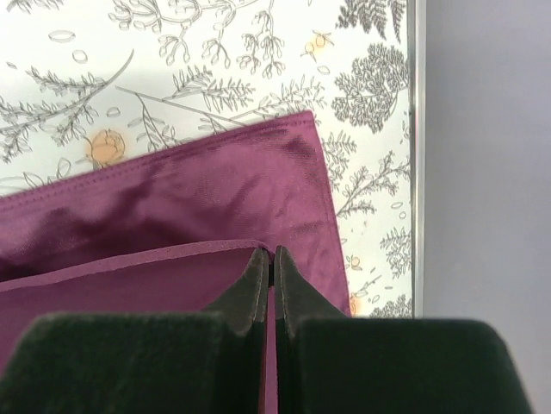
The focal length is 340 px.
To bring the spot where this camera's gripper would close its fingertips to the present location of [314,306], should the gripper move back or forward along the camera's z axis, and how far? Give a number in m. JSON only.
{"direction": "back", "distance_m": 0.068}

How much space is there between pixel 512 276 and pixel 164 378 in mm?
295

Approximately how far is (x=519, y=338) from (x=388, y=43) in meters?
0.24

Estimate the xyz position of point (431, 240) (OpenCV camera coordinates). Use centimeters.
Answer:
(14.5, 2.7, 31.3)

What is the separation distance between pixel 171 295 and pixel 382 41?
226mm

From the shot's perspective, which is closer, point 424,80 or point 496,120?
point 496,120

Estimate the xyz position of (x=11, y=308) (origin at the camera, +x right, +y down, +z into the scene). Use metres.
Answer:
(-0.151, 0.056, 0.191)

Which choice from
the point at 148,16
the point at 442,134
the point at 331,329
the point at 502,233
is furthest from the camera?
the point at 442,134

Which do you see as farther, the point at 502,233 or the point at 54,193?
the point at 502,233

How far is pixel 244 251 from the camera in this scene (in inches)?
9.33

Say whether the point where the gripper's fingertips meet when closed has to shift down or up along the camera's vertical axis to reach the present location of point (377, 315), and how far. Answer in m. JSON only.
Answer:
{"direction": "down", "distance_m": 0.071}

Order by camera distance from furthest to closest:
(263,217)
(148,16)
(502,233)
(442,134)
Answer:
(442,134)
(502,233)
(263,217)
(148,16)

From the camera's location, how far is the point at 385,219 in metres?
0.27

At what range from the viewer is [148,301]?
0.718 feet

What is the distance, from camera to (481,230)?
10.59 inches

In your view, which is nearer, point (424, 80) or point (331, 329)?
point (331, 329)

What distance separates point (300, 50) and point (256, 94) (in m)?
0.04

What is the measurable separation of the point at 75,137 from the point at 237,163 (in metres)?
0.09

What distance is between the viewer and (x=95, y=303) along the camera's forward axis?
20.7 centimetres

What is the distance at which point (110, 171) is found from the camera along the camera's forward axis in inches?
7.42

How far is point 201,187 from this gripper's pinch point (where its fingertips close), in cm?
8.2

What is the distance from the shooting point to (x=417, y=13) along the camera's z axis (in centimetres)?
24.3

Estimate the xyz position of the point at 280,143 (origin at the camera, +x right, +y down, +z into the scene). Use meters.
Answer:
(0.003, -0.044, 0.221)

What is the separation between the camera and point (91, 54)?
174mm

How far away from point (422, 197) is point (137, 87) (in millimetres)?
230

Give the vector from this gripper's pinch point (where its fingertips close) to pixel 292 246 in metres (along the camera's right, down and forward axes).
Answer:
(0.013, 0.006, 0.093)

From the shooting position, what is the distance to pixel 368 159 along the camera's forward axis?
0.25m
